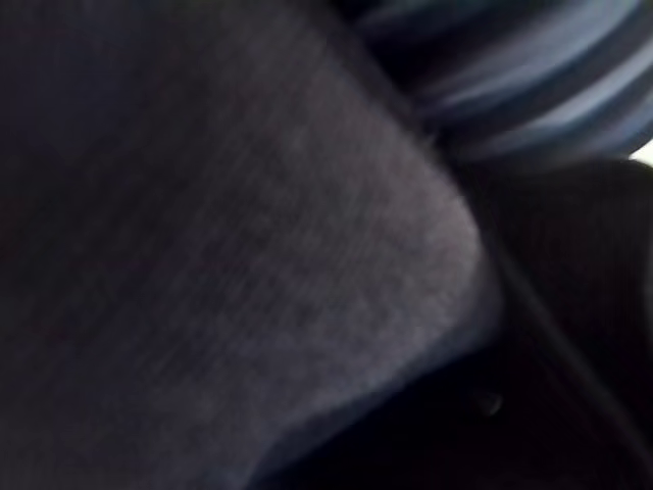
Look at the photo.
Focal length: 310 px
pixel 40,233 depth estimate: 0.057 metres
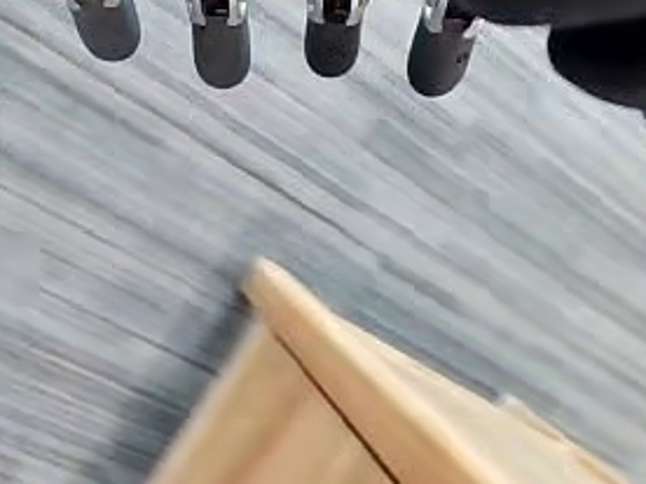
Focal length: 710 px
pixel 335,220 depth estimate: 0.685 metres
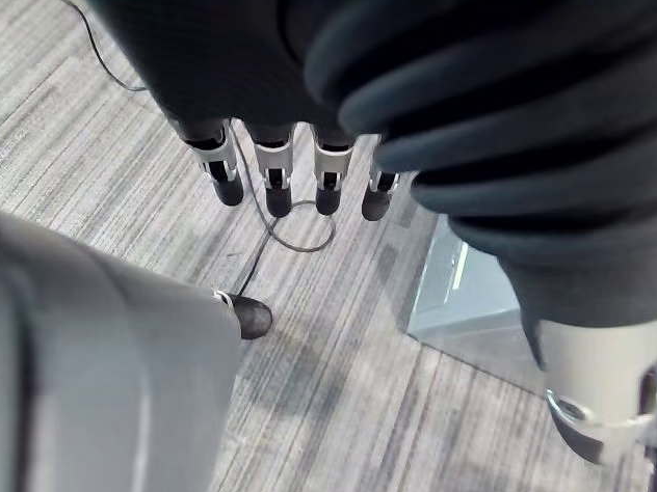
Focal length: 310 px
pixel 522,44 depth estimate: 0.062 metres
